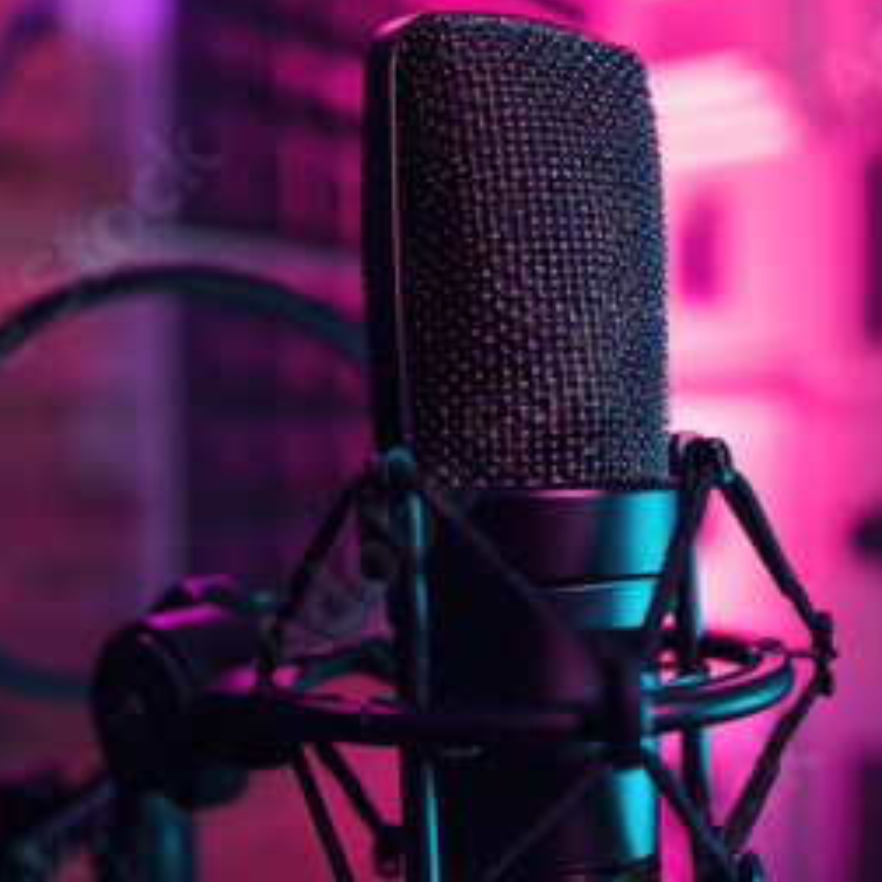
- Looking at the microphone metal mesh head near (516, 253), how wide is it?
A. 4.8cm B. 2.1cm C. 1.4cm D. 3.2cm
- A. 4.8cm
